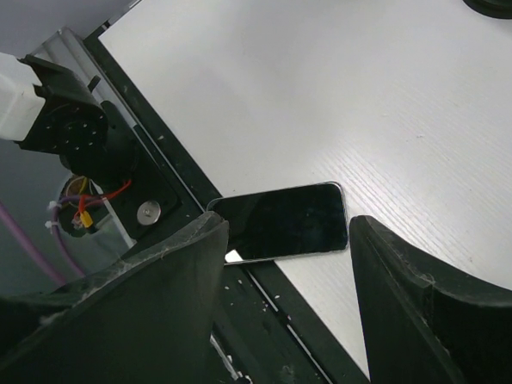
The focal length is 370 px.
If the gripper moves 20 cm in the direction it points, is it still short of the phone near (x=286, y=220), or not?
Options: No | Yes
-> No
How far does the phone near (x=286, y=220) sit to either side of the jaws?
-> left by 0.4 cm
